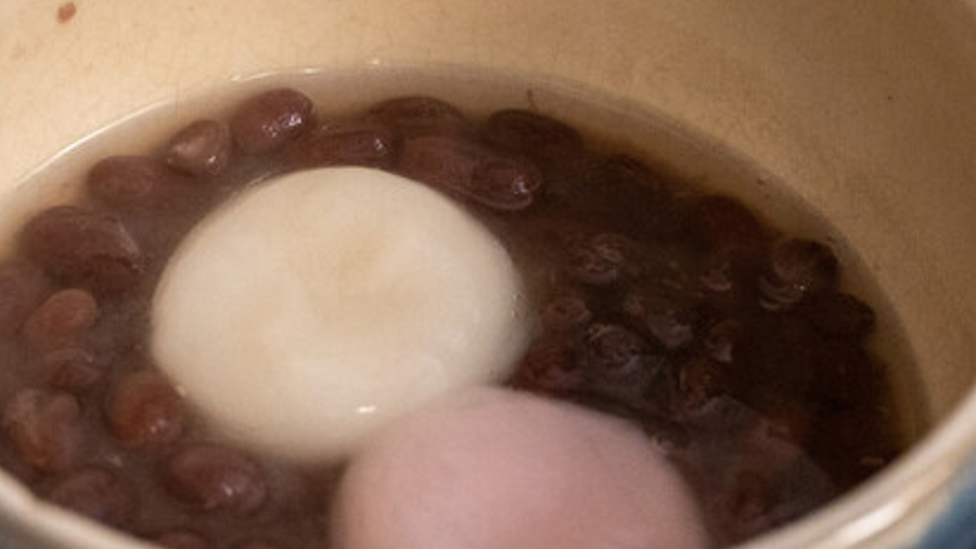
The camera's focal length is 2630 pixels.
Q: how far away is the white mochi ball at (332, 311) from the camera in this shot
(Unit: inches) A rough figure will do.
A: ~9 inches.
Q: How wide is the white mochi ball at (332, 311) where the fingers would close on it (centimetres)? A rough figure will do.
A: ~3 centimetres.
